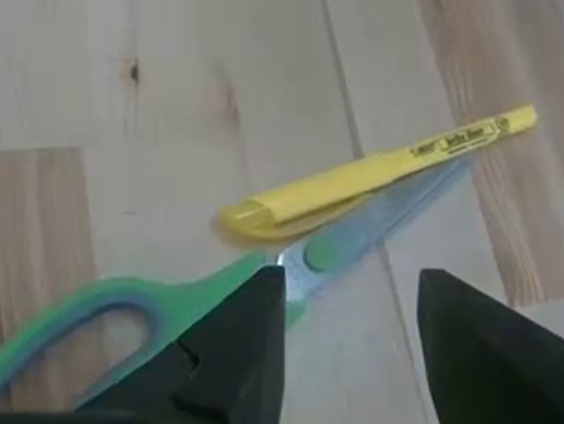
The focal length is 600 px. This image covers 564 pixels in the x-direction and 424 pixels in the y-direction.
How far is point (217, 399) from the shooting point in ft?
0.20

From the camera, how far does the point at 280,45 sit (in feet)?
0.73

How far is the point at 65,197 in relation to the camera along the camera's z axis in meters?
0.18

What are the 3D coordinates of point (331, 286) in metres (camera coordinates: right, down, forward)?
(0.016, 0.024, 0.198)

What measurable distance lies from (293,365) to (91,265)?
0.07 metres

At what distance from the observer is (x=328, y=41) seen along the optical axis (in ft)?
0.75

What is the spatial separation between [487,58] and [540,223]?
0.241 ft

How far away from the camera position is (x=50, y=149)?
0.18m

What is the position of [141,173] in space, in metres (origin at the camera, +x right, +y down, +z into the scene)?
(-0.044, -0.012, 0.191)

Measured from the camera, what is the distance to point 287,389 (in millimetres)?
184

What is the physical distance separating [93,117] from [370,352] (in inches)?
4.57

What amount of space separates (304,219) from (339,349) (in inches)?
1.68

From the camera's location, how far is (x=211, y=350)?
0.242 ft

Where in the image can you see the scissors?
[204,304]

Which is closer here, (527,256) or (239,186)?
(239,186)

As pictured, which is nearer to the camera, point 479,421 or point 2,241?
point 479,421

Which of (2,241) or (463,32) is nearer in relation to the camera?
(2,241)

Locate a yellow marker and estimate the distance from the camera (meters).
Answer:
(380, 173), 0.210 meters

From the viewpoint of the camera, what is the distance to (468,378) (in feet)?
0.27
